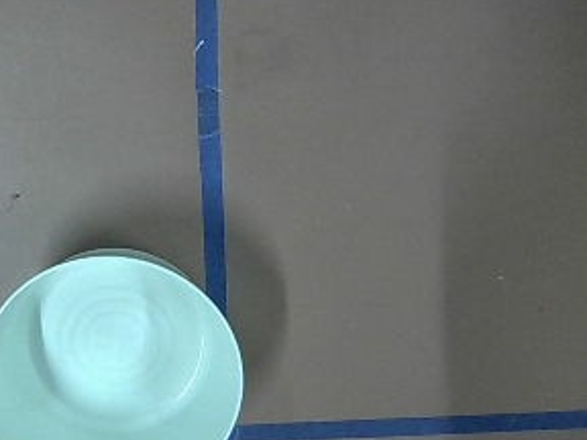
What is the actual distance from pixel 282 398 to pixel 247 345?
0.110ft

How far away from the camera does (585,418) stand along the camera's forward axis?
50.9 cm

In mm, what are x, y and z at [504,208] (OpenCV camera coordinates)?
(99, -6, 470)

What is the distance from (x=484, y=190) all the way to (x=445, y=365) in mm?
91

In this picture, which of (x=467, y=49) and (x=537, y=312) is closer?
(x=467, y=49)

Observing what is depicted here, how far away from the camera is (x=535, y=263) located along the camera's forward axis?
0.480m

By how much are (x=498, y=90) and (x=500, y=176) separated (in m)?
0.041

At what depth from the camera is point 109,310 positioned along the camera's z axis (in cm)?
46.1

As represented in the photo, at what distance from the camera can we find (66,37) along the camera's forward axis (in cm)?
42.1

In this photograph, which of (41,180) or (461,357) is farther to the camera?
(461,357)

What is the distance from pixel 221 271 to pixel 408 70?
0.131 meters

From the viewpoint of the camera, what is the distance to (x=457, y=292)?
1.577 feet

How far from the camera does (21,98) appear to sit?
16.80 inches

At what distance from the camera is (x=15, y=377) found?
1.464 ft

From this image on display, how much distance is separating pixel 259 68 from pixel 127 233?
102 mm

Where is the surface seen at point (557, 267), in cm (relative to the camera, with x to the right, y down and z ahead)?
(12.6, 2.2, 48.2)

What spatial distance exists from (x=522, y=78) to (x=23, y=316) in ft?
0.846

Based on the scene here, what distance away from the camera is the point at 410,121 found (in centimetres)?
45.2

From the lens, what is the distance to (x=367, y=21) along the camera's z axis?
435 mm

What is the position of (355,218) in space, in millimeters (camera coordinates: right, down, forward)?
(29, -1, 463)

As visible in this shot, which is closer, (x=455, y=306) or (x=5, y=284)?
(x=5, y=284)
